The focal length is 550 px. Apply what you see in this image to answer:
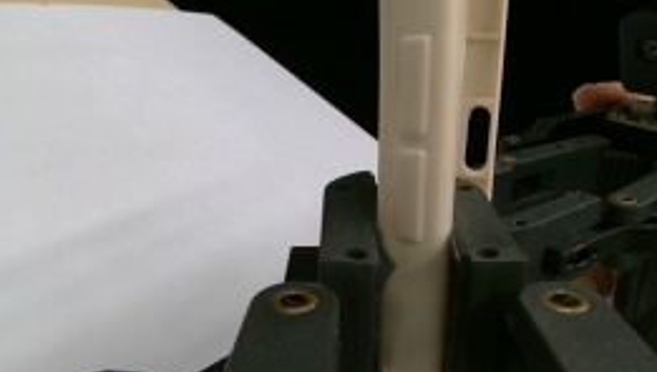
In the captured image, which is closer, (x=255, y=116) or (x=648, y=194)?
(x=648, y=194)

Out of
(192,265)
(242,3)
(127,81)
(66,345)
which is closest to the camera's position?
(66,345)

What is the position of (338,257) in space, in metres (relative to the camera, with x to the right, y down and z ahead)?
(0.002, 0.011, 0.082)

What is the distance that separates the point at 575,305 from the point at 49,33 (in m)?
0.423

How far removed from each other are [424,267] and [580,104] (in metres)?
0.176

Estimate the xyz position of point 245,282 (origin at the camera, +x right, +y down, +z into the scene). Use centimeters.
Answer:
(-4.5, 5.4, 30.3)

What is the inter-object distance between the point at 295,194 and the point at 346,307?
0.314 meters

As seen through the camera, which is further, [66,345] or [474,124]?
[66,345]

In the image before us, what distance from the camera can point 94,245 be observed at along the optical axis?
0.276 metres

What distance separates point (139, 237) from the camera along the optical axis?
11.55 inches

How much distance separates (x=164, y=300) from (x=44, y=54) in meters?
0.216

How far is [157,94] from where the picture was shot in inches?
16.19

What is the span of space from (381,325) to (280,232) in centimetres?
26.6

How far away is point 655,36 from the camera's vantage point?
0.590 ft

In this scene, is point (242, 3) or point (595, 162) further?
point (242, 3)

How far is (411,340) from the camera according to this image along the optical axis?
89 millimetres

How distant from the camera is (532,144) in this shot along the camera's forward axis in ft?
0.673

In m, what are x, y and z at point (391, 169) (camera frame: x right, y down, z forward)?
(0.010, -0.002, 0.085)

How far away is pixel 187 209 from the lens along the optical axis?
0.328 meters

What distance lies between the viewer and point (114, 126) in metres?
0.358

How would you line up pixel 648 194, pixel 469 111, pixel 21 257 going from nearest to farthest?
pixel 469 111 < pixel 648 194 < pixel 21 257

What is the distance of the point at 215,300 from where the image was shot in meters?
0.283
